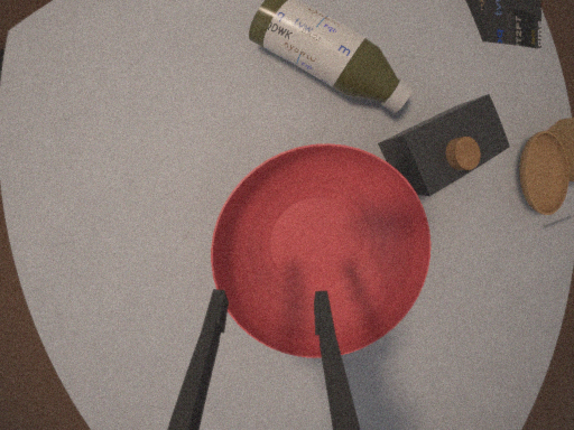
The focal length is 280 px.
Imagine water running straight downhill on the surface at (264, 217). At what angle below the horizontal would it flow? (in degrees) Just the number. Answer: 36
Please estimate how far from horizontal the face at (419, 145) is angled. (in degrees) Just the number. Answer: 0
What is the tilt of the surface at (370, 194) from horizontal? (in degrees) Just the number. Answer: 44
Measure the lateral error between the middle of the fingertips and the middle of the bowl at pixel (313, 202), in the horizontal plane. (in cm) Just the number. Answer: 4
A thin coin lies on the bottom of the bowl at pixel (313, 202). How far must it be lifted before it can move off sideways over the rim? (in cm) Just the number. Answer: 6
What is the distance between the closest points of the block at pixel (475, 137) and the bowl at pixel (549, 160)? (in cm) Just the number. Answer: 6
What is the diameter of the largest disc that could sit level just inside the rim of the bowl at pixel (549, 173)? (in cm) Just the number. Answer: 9
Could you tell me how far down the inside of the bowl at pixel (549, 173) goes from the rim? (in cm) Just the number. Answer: 2
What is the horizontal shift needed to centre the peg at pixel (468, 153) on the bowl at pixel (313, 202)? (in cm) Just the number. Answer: 14
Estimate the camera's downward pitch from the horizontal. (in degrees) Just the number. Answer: 82
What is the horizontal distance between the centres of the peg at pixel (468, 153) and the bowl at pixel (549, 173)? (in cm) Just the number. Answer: 17
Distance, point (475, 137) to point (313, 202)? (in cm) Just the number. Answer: 15
